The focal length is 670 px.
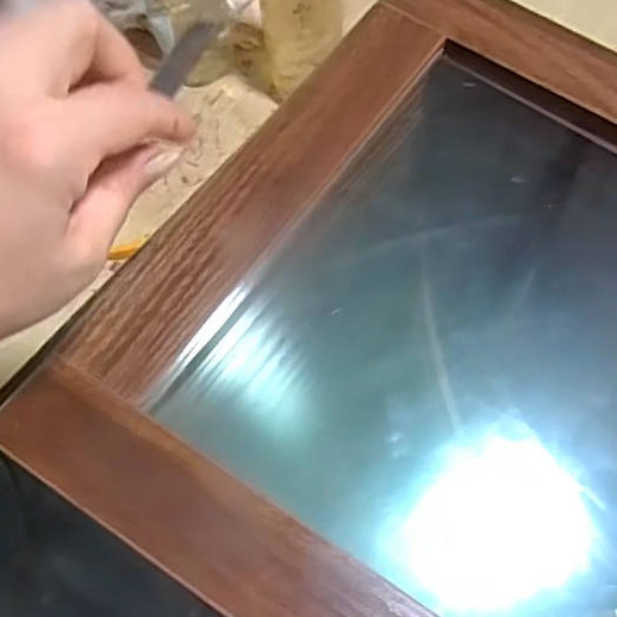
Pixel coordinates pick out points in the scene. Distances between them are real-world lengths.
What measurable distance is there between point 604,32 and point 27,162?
0.735 meters

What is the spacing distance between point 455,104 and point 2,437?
299 mm

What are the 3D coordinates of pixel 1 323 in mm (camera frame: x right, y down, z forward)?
(-102, 7, 231)

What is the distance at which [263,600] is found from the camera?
24.4cm

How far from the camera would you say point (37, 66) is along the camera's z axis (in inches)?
8.97

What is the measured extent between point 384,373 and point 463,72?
332mm

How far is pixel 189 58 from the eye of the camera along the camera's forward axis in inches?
10.94

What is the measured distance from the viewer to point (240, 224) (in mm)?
324

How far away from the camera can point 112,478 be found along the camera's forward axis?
269 mm

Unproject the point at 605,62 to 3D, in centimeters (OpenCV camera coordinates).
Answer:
(16.4, -13.2, 37.0)

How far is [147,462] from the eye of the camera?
270 mm

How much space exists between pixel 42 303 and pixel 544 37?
0.997 feet

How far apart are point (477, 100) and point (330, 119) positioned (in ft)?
0.331

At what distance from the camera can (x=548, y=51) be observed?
374 mm

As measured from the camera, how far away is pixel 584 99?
0.357 meters

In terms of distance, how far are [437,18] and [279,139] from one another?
0.397 ft

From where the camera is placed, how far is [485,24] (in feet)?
1.258

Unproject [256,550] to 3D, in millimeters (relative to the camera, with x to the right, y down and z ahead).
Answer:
(-20, 95, 253)
